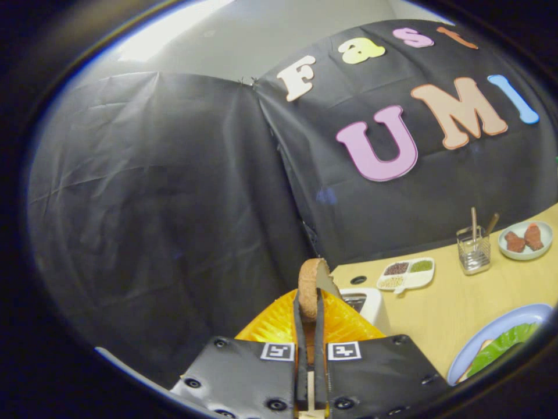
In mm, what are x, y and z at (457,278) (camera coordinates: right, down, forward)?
(404, 183, 264)

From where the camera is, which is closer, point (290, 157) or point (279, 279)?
point (279, 279)

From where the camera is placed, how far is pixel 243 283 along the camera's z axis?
0.61 meters

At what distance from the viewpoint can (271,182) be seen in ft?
2.88

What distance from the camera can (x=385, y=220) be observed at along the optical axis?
698mm

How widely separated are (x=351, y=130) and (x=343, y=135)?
4.8 centimetres

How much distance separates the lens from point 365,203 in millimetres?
746

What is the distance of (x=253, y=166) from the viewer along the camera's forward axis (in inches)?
33.00

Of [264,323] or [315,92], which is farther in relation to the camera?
[315,92]

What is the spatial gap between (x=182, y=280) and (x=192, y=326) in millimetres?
175

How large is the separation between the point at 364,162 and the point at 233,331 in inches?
35.29

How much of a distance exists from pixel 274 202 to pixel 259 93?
2.923 feet

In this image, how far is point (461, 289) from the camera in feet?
0.73

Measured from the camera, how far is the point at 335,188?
83.5 centimetres

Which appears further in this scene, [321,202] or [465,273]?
[321,202]

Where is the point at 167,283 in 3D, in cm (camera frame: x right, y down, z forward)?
(-34.5, 24.0, 46.0)

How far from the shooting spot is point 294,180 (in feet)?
3.13
